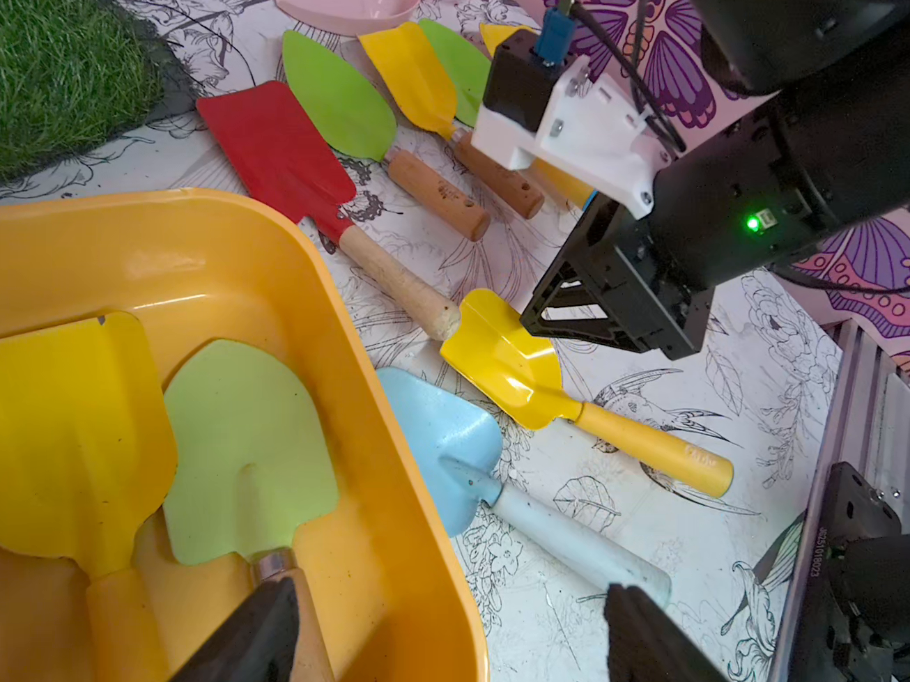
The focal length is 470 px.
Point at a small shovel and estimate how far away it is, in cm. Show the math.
Pixel: (403, 58)
Edge pixels: (383, 31), (515, 211)
Size in pixels = sqrt((515 - 383)^2 + (211 - 31)^2) = 223 px
Physical size ≈ 16.9 cm
Depth = focal length * physical size / size in pixels = 470 * 16.9 / 223 = 35.6 cm
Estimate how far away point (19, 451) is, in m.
0.176
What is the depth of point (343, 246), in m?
0.284
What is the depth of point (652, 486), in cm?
32.0
